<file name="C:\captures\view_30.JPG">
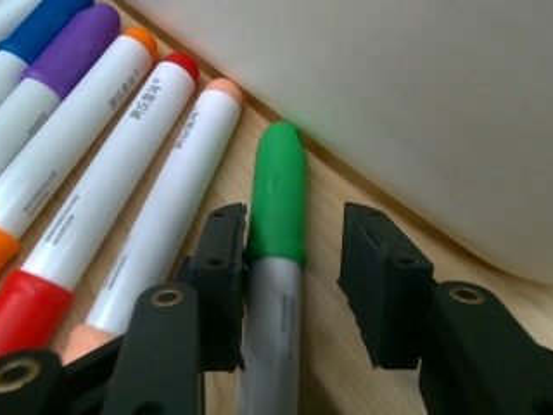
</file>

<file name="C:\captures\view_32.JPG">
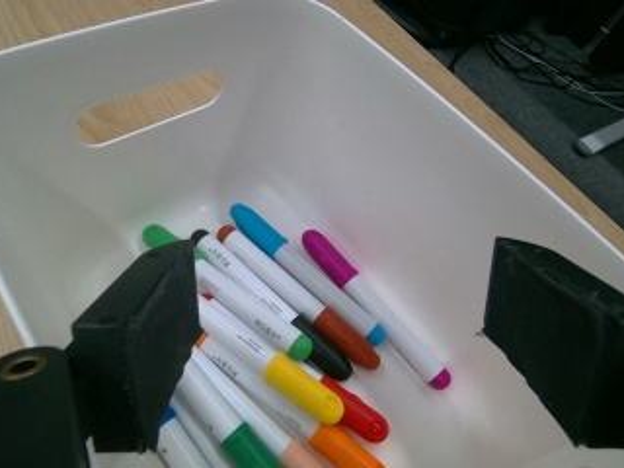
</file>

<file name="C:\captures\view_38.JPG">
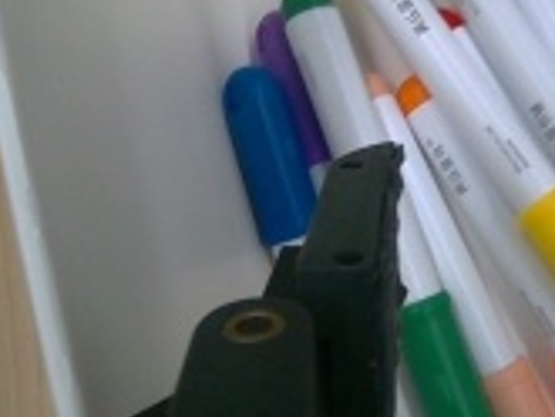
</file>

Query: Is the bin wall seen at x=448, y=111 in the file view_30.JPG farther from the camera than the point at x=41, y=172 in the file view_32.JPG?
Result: no
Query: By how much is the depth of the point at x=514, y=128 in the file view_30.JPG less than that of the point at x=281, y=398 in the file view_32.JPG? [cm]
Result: 16.6
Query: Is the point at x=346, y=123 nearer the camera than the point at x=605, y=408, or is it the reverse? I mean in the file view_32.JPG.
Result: point at x=605, y=408
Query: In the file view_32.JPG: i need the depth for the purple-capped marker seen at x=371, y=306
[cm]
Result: 28.0
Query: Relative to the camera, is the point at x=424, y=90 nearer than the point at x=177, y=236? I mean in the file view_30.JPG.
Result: yes
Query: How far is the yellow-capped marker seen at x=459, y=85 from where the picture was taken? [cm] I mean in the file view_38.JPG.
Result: 20.0
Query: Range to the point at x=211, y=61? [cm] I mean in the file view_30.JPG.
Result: 13.4
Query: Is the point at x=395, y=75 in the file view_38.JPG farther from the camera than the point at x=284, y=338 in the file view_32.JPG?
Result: no
